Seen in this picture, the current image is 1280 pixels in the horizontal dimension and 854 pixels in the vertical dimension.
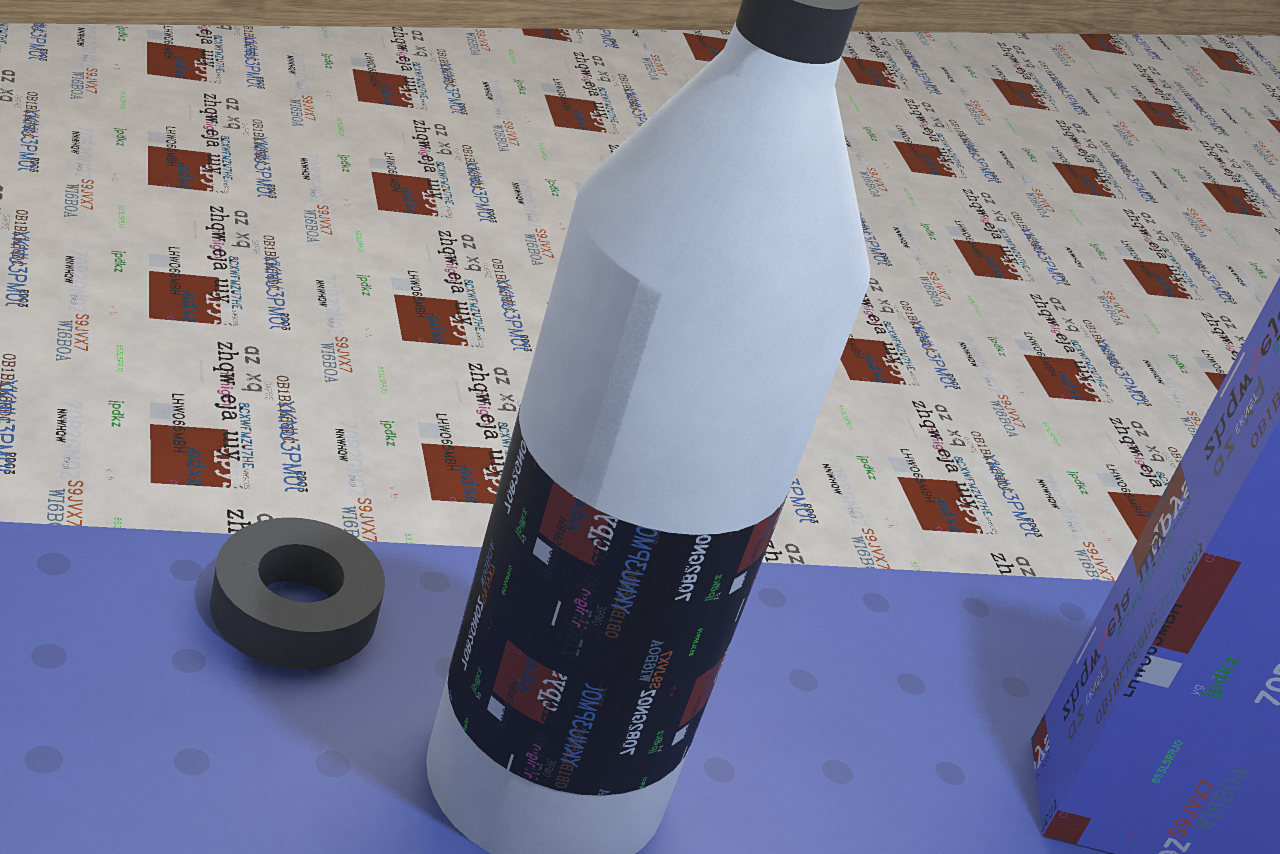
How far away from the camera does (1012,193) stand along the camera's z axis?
3274 mm

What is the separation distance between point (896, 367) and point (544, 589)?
2179mm

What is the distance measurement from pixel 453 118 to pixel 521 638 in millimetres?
2463

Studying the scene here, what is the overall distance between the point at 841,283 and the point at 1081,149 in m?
3.121

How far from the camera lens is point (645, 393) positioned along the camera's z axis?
521 mm

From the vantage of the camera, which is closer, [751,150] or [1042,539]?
[751,150]

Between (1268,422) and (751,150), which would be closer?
(751,150)

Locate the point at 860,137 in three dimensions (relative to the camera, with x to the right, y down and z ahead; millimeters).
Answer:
(390, -512, 3299)

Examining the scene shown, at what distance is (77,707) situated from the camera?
25.24 inches

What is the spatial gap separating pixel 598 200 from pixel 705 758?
0.856ft

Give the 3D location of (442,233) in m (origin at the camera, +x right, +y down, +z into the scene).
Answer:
(-0.285, -0.279, 2.685)

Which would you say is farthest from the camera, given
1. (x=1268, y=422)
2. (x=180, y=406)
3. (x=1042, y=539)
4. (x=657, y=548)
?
(x=1042, y=539)

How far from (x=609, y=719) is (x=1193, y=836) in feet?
0.828

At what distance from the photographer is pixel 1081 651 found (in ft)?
2.364

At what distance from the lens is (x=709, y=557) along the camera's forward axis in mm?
558

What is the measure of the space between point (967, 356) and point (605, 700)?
2262 mm

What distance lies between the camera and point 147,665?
26.16 inches

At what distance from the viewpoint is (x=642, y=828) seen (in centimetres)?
64.3

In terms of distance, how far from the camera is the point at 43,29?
2.863 meters

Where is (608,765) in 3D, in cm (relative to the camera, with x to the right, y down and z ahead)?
(-1.0, 11.0, 60.7)

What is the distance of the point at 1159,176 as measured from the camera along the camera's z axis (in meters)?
3.495

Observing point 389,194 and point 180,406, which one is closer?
point 180,406

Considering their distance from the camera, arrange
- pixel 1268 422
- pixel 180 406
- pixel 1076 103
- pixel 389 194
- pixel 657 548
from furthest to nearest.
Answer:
pixel 1076 103 > pixel 389 194 > pixel 180 406 > pixel 1268 422 > pixel 657 548
